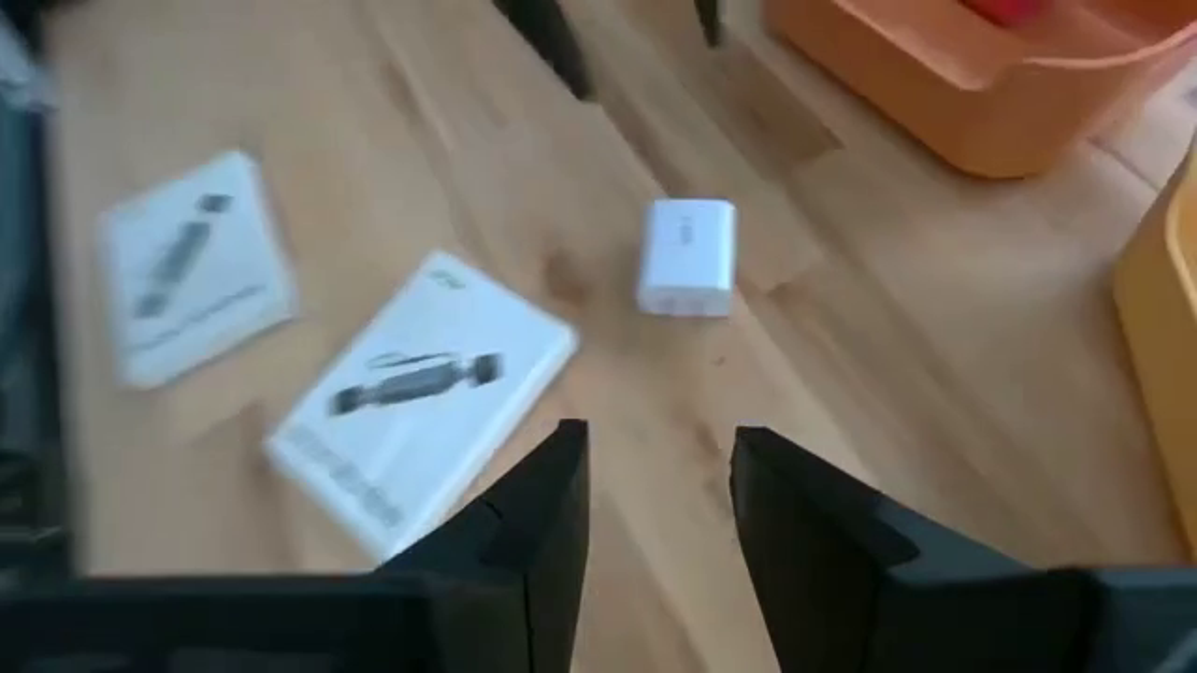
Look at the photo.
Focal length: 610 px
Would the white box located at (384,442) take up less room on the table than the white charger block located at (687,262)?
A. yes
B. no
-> B.
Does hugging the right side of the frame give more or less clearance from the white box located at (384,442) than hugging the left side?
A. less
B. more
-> B.
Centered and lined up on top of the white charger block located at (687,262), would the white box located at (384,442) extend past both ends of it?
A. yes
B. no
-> A.
